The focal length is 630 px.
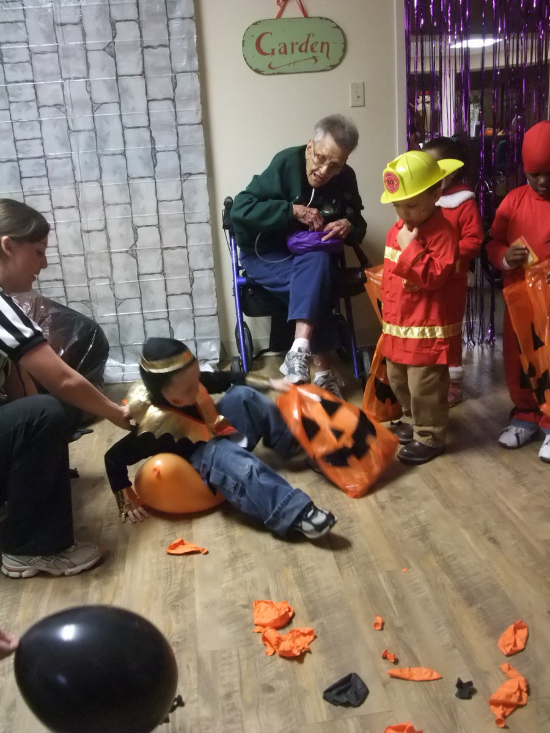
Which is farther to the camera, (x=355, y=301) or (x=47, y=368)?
(x=355, y=301)

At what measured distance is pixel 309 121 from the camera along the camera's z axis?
10.3ft

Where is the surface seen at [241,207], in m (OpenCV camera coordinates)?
(-0.15, -0.69, 2.73)

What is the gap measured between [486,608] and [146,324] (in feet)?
7.68

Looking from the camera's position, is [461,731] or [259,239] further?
[259,239]

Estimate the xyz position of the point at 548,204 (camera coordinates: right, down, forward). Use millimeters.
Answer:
(904, -534, 2094)

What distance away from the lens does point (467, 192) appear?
7.64 feet

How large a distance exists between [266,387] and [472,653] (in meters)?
1.05

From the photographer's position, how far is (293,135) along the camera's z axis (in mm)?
3160

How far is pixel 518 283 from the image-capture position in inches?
83.7

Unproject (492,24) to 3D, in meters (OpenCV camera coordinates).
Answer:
(1.05, -1.65, 3.06)

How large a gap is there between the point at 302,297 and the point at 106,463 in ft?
3.70

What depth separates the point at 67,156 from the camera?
306 centimetres

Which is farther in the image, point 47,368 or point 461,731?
point 47,368

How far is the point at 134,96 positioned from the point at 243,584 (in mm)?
2395

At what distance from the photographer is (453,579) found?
1.55 metres

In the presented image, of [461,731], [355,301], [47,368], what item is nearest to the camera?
[461,731]

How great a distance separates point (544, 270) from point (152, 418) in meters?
1.33

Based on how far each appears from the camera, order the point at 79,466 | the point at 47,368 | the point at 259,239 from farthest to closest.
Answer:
1. the point at 259,239
2. the point at 79,466
3. the point at 47,368

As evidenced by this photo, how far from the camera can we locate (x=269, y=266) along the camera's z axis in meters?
2.76

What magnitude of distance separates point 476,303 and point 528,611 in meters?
2.23

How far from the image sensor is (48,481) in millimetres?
1601

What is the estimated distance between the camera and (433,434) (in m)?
2.17
